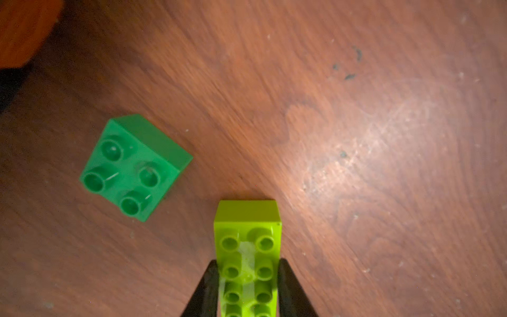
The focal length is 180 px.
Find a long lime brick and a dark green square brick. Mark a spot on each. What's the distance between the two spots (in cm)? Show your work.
Long lime brick: pixel (246, 219), depth ≈ 8.4 cm
Dark green square brick: pixel (134, 167), depth ≈ 7.7 cm
Difference across the image ≈ 5.3 cm
Depth difference = 8.4 - 7.7 = 0.7 cm
Straight-line distance = √(difference across the image² + depth difference²) = √(5.3² + 0.7²) = 5.3 cm
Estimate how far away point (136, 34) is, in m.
0.077
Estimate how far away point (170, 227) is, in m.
0.110
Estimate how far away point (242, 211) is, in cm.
8.9
